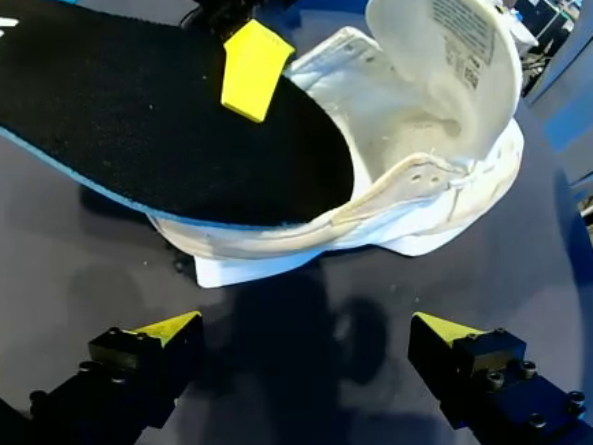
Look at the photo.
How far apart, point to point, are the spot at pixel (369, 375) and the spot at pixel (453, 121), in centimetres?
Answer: approx. 17.2 centimetres
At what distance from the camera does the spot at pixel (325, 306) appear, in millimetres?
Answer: approx. 194 millimetres
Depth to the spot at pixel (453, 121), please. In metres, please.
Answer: approx. 0.122 metres
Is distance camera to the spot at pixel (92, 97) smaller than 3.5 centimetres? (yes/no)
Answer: no
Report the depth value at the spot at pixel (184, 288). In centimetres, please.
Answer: approx. 19.2 centimetres
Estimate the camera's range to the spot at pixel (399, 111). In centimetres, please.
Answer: approx. 15.4 centimetres
